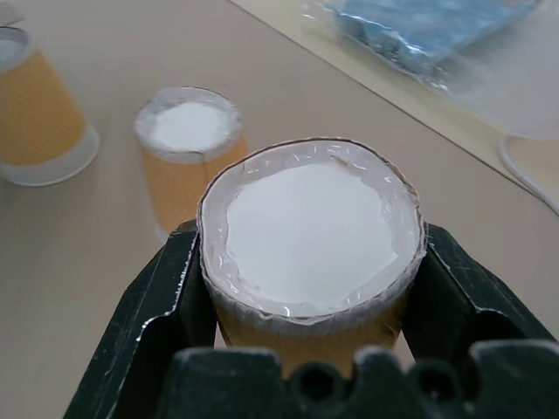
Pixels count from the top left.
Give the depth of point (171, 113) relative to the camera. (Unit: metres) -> About 0.184 metres from the camera.
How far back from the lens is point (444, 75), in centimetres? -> About 34.9 centimetres from the camera.
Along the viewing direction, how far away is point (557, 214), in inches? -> 10.3 inches, roughly.
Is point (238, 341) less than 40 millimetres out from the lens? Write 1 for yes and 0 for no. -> 0
